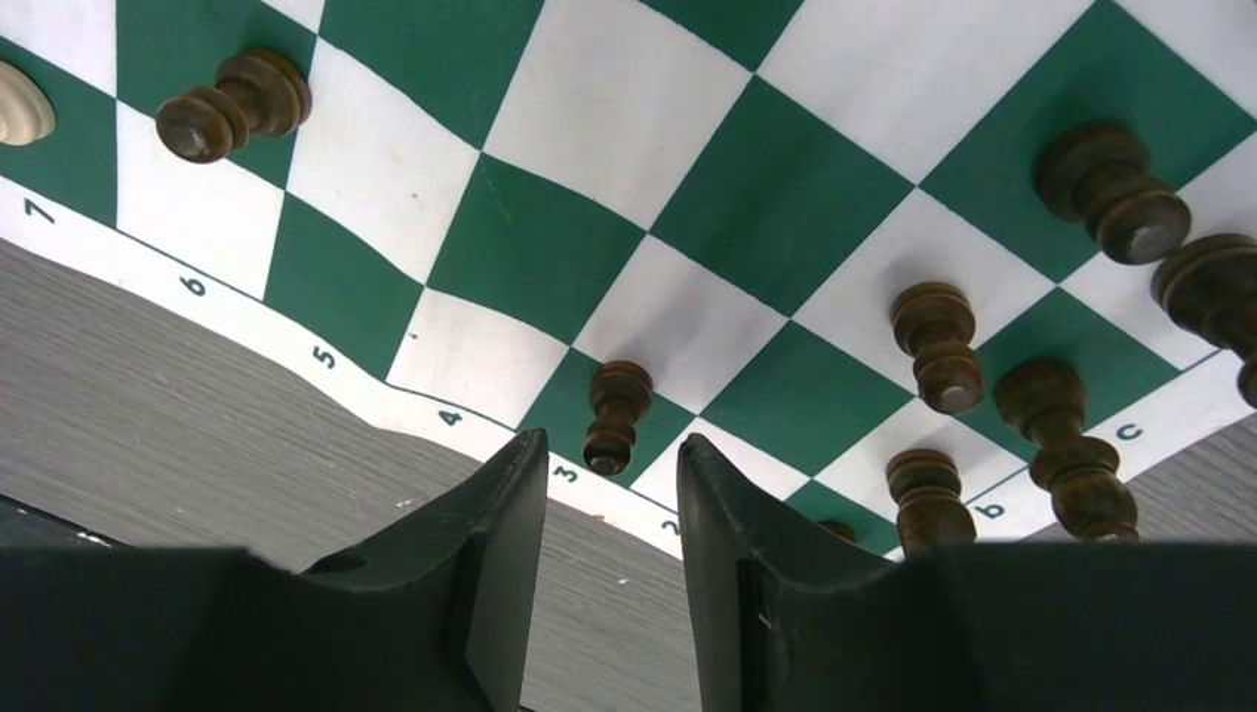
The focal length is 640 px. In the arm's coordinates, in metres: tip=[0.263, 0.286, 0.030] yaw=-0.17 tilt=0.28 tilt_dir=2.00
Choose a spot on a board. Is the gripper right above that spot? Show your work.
Board: at (583, 184)
Where the gripper would land: (607, 441)
Gap right in the picture: about -0.008 m
Gap up in the picture: about 0.056 m
Picture right, in the arm's axes = (cos(yaw), sin(yaw)) = (cos(-0.17), sin(-0.17)) = (0.986, -0.169)
Picture up, in the arm's axes = (-sin(yaw), cos(yaw)) = (0.169, 0.986)
Move = gap right * picture right + gap up * picture up = -0.008 * (0.986, -0.169) + 0.056 * (0.169, 0.986) = (0.002, 0.057) m
Target = tip + move = (0.263, 0.286) + (0.002, 0.057) = (0.265, 0.343) m
Length of the move = sqrt(0.002^2 + 0.057^2) = 0.057 m
Lined up (within 0.02 m)? 0.057 >= 0.02, so no
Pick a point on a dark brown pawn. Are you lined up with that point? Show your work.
Dark brown pawn: at (1097, 186)
Where the gripper would land: (607, 441)
Gap right in the picture: about 0.079 m
Gap up in the picture: about 0.067 m
Picture right, in the arm's axes = (cos(yaw), sin(yaw)) = (cos(-0.17), sin(-0.17)) = (0.986, -0.169)
Picture up, in the arm's axes = (-sin(yaw), cos(yaw)) = (0.169, 0.986)
Move = gap right * picture right + gap up * picture up = 0.079 * (0.986, -0.169) + 0.067 * (0.169, 0.986) = (0.089, 0.053) m
Target = tip + move = (0.263, 0.286) + (0.089, 0.053) = (0.352, 0.339) m
Length of the move = sqrt(0.089^2 + 0.053^2) = 0.104 m
Lined up (within 0.02 m)? 0.104 >= 0.02, so no
